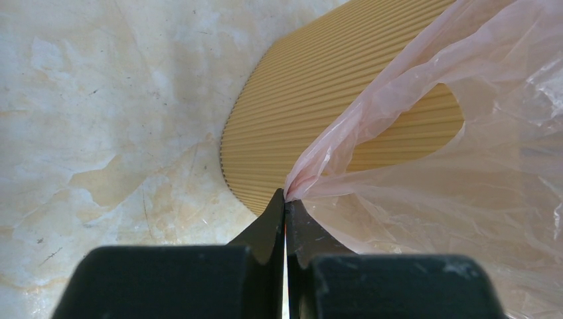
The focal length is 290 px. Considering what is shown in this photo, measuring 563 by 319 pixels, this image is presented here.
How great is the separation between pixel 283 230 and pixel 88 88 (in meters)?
0.159

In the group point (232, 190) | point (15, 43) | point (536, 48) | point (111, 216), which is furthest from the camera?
point (232, 190)

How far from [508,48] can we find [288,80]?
13.2cm

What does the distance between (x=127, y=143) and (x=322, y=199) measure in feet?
0.438

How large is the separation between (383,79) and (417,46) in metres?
0.022

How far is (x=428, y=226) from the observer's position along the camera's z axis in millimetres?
138

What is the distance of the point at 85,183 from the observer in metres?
0.172

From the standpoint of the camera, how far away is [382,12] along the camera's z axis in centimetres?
17.6

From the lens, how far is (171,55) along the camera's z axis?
213 millimetres

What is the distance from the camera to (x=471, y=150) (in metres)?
0.125

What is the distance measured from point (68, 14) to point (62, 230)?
0.126 m

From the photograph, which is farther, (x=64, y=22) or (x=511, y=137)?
(x=64, y=22)

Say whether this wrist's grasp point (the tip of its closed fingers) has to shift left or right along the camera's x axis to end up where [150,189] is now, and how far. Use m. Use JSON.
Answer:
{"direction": "left", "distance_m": 0.095}

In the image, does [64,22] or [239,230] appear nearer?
[64,22]

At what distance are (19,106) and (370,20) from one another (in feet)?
0.675

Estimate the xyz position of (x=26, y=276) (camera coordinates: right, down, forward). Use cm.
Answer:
(-13.9, 6.3, 15.2)

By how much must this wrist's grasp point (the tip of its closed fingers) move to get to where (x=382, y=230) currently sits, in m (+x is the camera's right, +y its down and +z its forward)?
(0.050, 0.018, 0.001)

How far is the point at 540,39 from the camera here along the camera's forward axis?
0.112 m

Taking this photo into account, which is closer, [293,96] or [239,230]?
[293,96]

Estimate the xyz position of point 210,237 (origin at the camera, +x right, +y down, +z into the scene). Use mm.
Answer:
(-62, 64, 235)

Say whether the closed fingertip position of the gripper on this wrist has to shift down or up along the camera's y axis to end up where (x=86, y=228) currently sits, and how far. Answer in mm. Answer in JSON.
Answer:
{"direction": "down", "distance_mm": 22}

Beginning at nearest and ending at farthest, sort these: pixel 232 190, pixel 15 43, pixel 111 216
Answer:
1. pixel 15 43
2. pixel 111 216
3. pixel 232 190

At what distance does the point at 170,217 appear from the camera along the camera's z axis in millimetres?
211

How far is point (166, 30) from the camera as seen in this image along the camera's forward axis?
0.210m

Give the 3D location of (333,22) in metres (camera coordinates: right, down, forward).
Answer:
(0.035, -0.101, 0.212)

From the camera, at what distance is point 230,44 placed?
25.3 centimetres

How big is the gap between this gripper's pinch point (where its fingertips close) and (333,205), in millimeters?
30
